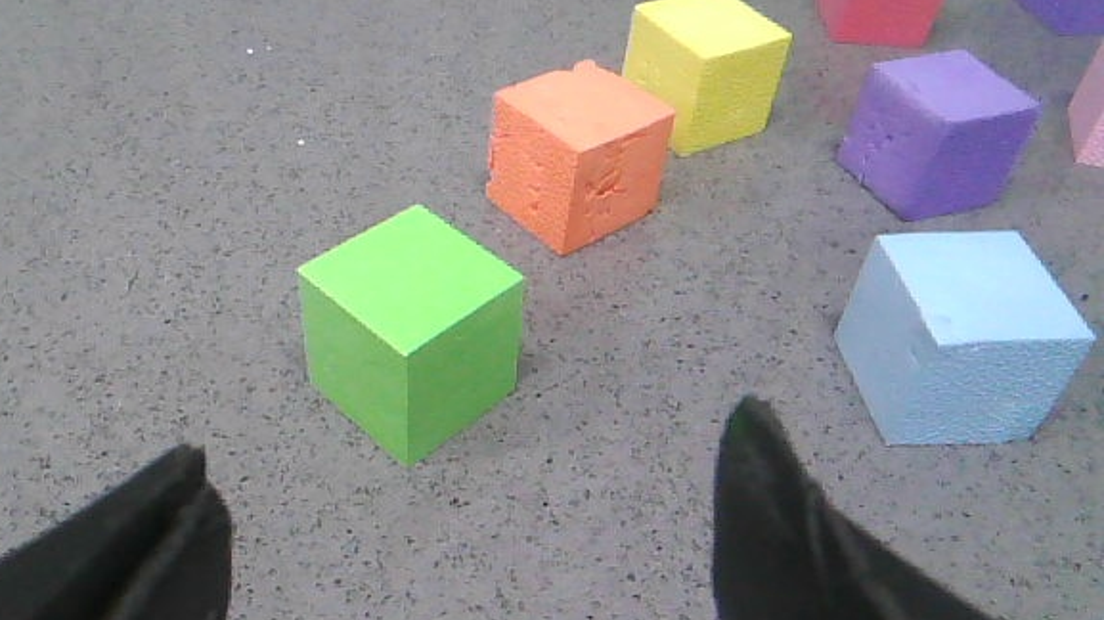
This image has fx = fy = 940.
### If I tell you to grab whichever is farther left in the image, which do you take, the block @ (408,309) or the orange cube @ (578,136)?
The block.

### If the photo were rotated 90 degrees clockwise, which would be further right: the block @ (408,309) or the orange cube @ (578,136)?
The orange cube.

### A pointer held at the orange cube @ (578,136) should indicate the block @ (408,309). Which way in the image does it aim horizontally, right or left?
Left.

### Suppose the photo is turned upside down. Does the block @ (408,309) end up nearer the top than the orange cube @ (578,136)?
Yes.

